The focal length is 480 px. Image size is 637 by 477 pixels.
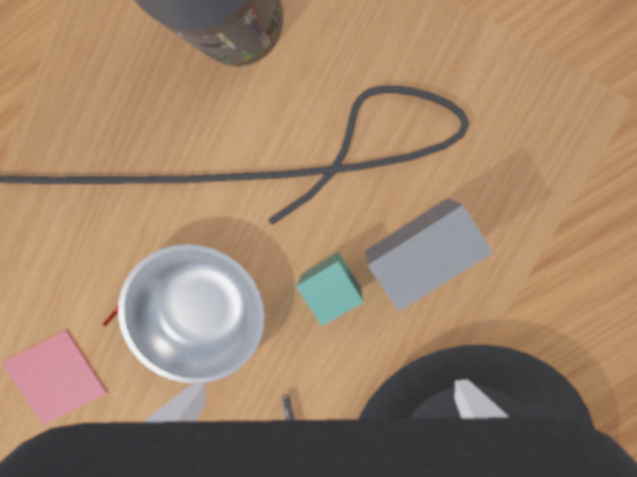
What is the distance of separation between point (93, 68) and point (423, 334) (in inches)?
10.72

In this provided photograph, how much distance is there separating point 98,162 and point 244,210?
0.097 m

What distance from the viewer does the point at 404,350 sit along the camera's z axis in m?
0.325

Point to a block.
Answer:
(329, 289)

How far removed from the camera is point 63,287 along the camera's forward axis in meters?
0.331

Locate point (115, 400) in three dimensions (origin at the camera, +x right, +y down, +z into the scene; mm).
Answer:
(-141, 114, 344)

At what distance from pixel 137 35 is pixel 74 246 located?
5.57 inches

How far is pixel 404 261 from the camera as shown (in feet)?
0.890

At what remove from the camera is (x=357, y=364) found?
1.079 feet

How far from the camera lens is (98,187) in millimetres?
317

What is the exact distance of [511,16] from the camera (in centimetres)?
28.3

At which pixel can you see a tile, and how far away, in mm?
(54, 377), 341 mm

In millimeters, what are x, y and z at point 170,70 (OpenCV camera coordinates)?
(-91, -104, 301)

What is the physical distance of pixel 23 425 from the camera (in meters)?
0.351

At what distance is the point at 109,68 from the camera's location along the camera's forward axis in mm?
303

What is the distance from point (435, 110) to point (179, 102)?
160mm

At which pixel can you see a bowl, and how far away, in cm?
(190, 313), 32.5 cm
